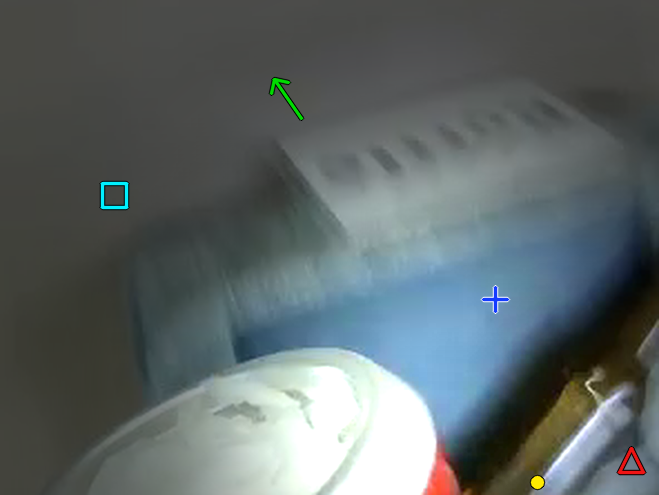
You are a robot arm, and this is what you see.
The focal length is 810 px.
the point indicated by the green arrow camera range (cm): 30.9
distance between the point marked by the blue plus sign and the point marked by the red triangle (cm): 13.9
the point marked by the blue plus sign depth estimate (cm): 35.8
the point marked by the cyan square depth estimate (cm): 29.9
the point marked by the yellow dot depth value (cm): 34.2
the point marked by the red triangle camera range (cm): 41.2
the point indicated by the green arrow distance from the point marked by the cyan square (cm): 7.6
